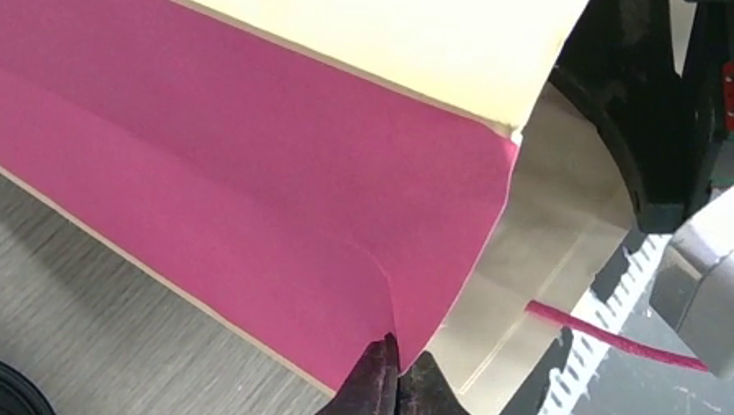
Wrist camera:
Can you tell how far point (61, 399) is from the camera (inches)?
Around 12.0 inches.
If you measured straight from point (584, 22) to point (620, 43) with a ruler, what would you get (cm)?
Around 1.5 centimeters.
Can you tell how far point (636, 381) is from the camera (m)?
Around 0.476 meters.
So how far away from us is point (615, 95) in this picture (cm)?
Around 22.0 centimeters.
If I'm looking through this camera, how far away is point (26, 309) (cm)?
Around 30.3 centimeters.
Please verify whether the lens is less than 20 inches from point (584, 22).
Yes.
